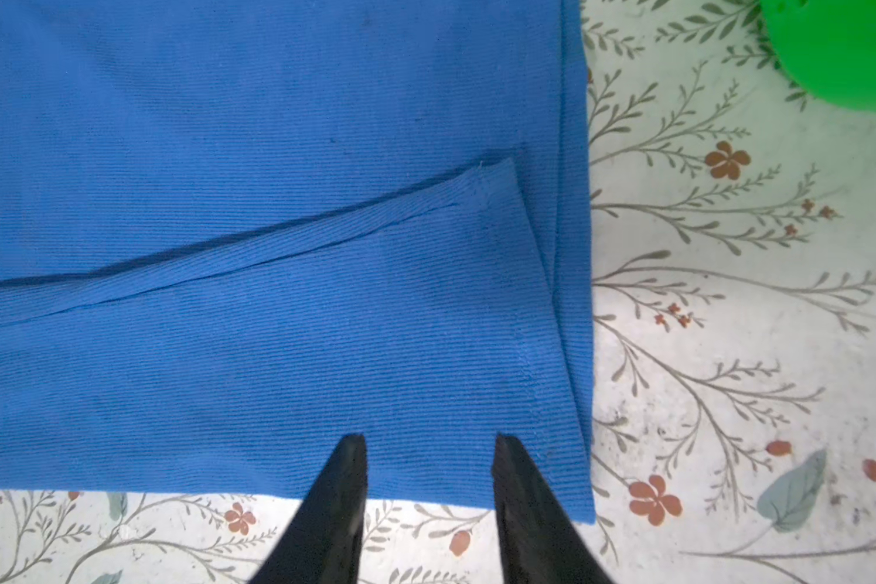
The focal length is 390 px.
gripper close to the blue cloth at [162, 81]: should it move right or left to line up?
(A) left
(B) right
=> A
If the gripper moves 7 inches straight forward, do its fingertips undershoot the position level with the blue cloth at [162, 81]?
(A) Yes
(B) No
=> B
